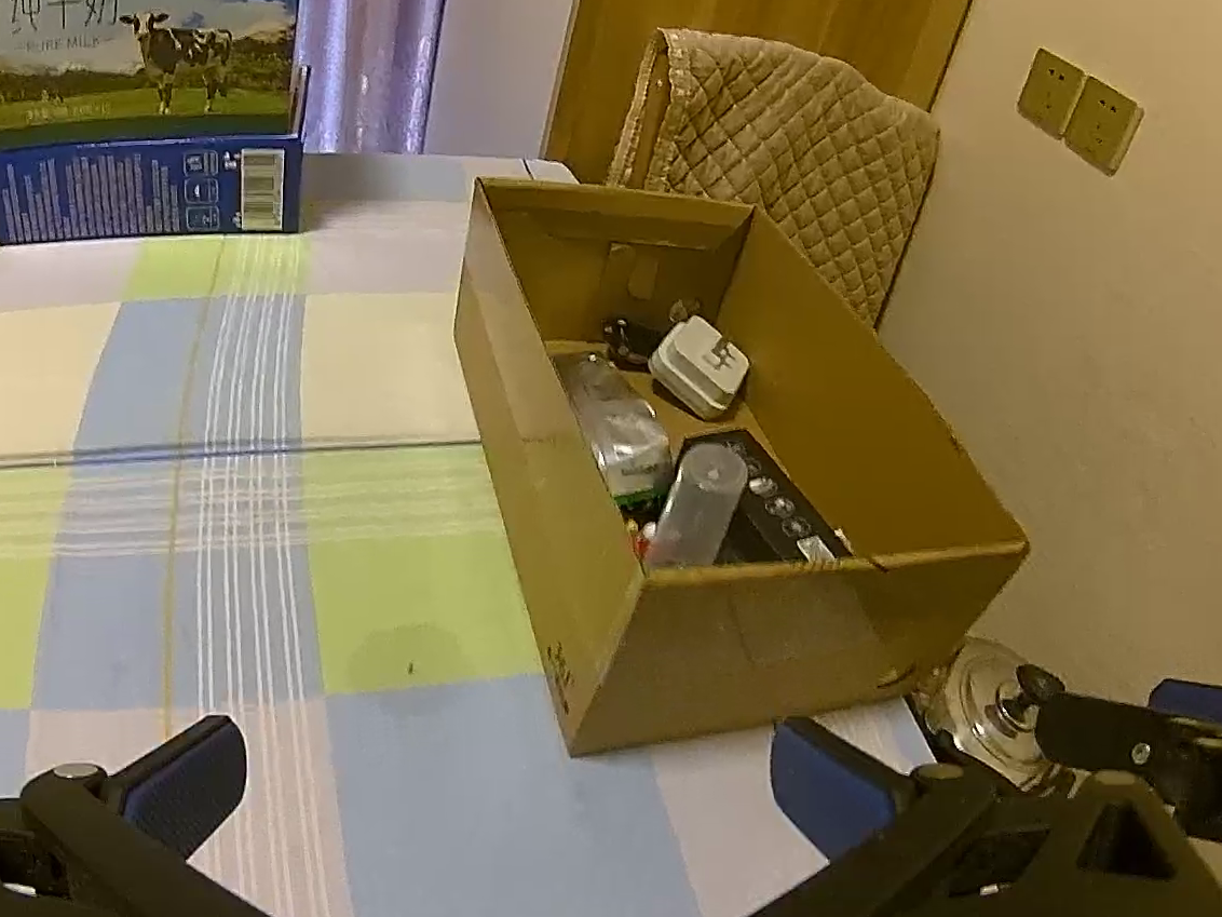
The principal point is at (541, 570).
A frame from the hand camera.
What is the position of the white charger in cm, measured from the camera along the axes x right, y up, z backward?
=> (13.4, 11.2, -54.8)
